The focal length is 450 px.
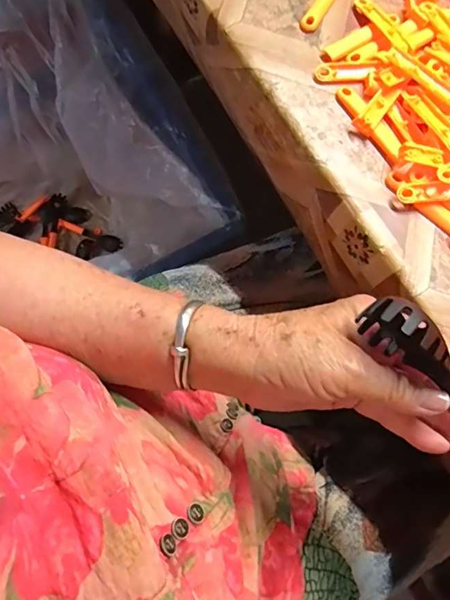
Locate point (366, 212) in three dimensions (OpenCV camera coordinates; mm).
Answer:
(102, -63, 321)

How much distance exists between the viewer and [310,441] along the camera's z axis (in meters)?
0.459

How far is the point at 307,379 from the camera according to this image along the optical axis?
0.235m

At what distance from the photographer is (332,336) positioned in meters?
0.241

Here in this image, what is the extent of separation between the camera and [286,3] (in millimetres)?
373

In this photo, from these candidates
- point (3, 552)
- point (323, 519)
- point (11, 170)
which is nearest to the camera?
point (3, 552)

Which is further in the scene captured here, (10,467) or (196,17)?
(196,17)

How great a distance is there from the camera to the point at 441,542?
40.1cm

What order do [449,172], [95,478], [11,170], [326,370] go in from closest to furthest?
[95,478] < [326,370] < [449,172] < [11,170]

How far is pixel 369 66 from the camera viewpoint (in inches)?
13.82

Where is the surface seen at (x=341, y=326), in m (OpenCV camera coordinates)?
(0.064, 0.014, 0.246)

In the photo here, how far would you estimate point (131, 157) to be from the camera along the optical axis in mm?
687

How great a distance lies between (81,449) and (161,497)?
0.086 metres

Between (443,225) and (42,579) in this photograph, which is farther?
(443,225)

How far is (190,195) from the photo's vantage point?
66.4 cm

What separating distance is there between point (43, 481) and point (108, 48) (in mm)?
713

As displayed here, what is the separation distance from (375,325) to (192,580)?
176mm

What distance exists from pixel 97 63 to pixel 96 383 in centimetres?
64.8

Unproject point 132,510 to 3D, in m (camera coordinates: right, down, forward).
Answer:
(-0.040, 0.091, 0.199)

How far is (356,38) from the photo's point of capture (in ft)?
1.178

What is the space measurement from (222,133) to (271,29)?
0.925 meters

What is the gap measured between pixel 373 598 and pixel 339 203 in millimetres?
334

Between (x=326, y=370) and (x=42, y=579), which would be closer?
(x=42, y=579)
